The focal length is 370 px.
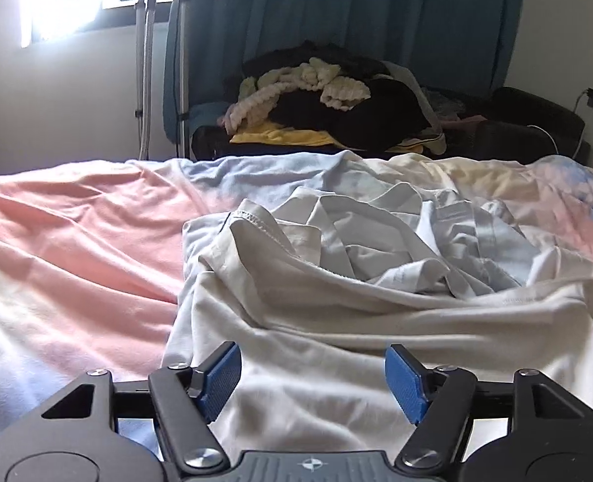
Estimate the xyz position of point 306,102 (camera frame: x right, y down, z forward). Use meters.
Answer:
(0.032, -0.464, 1.191)

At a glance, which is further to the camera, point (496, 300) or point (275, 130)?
point (275, 130)

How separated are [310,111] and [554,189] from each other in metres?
0.824

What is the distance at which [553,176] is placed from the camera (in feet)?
1.991

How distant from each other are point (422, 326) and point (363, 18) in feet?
5.079

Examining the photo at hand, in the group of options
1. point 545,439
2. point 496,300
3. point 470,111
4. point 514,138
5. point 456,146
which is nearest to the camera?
point 545,439

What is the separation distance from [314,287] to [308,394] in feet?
0.301

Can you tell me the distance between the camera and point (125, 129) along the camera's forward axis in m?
1.360

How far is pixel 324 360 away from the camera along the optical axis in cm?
20.7

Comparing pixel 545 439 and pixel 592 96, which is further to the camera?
pixel 592 96

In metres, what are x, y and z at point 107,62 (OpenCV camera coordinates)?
(-0.748, -0.712, 1.211)

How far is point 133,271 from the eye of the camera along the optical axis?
28.0cm

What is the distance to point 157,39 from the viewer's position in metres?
1.095

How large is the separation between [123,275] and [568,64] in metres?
1.950

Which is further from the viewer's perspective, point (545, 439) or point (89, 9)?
point (89, 9)

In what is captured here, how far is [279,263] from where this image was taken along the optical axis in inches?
9.82

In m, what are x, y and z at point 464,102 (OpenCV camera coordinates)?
(0.828, -0.703, 1.637)

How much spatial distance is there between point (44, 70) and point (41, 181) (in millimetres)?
1221

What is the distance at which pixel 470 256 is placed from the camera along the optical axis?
0.329m

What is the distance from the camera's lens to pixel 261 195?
1.414 ft

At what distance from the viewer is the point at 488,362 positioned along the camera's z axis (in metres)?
0.216

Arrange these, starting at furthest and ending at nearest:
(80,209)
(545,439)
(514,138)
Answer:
(514,138) → (80,209) → (545,439)

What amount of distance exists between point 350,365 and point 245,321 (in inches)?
2.66
